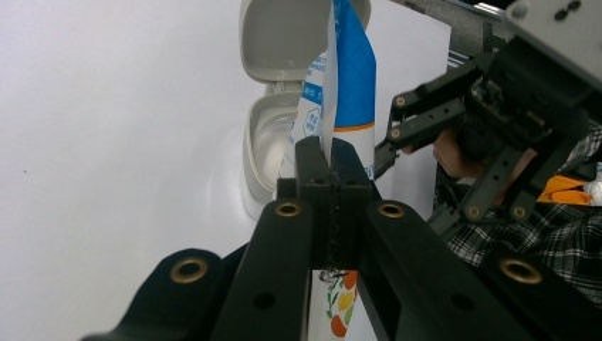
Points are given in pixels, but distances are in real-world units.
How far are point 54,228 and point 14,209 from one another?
3.5cm

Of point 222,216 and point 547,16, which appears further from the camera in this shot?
point 222,216

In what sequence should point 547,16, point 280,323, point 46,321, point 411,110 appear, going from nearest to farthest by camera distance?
point 280,323 < point 547,16 < point 411,110 < point 46,321

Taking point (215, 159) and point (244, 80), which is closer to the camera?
point (215, 159)

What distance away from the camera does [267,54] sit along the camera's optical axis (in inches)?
7.81

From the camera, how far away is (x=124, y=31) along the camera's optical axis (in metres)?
0.322

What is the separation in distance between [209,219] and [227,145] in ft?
0.244

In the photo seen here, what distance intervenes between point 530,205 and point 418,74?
0.258 metres

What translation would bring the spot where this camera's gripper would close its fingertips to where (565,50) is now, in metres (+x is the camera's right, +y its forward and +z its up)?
(0.098, 0.013, 0.051)

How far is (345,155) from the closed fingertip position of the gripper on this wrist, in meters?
0.011

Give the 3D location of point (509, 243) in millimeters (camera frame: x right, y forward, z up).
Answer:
(257, 378, -90)

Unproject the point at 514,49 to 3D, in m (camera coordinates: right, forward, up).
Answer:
(0.103, 0.147, 0.059)

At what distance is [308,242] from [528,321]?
41mm

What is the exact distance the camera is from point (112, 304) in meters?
0.239

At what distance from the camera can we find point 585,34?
12.2 cm

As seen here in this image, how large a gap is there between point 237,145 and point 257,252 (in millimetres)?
252

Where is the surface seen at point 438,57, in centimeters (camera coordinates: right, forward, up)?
(17.8, 39.9, 14.8)

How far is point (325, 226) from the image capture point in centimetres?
8.7

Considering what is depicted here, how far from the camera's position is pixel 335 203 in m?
0.087

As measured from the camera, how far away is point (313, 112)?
14.0cm

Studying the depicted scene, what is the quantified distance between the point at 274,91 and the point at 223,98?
117 mm

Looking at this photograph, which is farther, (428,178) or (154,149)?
(428,178)

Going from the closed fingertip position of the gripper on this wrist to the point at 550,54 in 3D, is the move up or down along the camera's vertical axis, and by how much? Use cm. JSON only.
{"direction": "up", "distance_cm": 5.1}

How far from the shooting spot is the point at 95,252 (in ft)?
0.815

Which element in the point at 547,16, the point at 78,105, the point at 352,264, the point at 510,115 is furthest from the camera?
the point at 78,105

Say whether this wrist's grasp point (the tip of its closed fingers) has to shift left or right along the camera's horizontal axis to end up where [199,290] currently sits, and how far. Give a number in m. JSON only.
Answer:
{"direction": "left", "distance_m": 0.028}

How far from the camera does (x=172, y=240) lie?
0.264 meters
